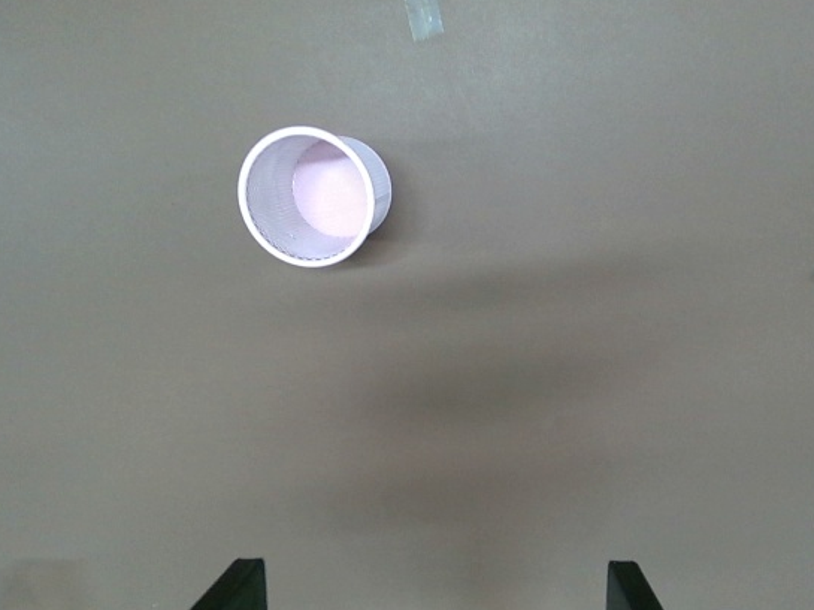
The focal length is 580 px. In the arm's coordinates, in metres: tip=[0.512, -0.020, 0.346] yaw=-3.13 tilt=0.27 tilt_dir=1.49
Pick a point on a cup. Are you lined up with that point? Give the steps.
Cup: pixel (312, 184)
Spot straight below the gripper: (473, 280)
Offset right in the image ≈ -0.128 m
Offset up in the image ≈ 0.082 m
Image right, in the arm's axes = (cos(yaw), sin(yaw)) = (cos(-3.13), sin(-3.13)) = (-1.000, -0.012)
Image up, in the arm's axes = (-sin(yaw), cos(yaw)) = (0.012, -1.000)
Move = offset right × image right + offset up × image up = -0.128 × (-1.000, -0.012) + 0.082 × (0.012, -1.000) = (0.129, -0.080) m
New position = tip + move = (0.512, -0.020) + (0.129, -0.080) = (0.641, -0.100) m
Distance to move = √(0.129² + (-0.080)²) = 0.152 m
Lined up (within 0.02 m)? 0.152 ≥ 0.02, so no
